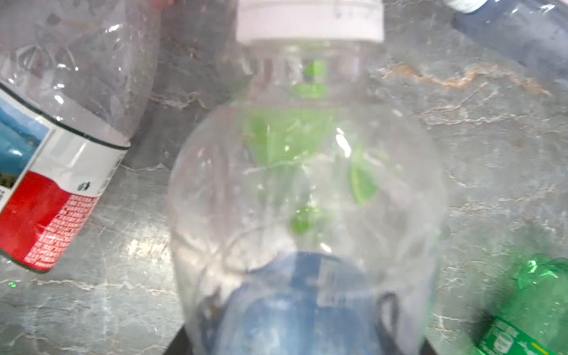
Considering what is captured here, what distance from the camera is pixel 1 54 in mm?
122

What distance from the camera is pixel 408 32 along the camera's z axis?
22.0 cm

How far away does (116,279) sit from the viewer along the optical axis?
19.3cm

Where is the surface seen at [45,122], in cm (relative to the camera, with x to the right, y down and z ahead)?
(-9.6, -2.1, 12.7)

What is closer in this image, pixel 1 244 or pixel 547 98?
pixel 1 244

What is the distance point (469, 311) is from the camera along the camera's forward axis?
0.925 ft

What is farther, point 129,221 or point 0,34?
point 129,221

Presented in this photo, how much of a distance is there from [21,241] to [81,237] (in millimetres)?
38

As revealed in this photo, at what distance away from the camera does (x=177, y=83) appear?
0.179m

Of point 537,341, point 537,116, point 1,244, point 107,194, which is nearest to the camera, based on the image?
point 1,244

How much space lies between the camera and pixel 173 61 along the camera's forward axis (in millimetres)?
176

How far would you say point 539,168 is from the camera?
0.283 meters

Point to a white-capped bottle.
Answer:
[304, 177]

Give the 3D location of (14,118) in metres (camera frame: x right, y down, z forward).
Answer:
(-0.106, -0.022, 0.125)

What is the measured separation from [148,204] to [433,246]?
214 mm

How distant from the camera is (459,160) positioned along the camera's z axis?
0.254 m

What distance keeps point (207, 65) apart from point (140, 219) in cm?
9.3

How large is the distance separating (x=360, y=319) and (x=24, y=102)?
5.60 inches
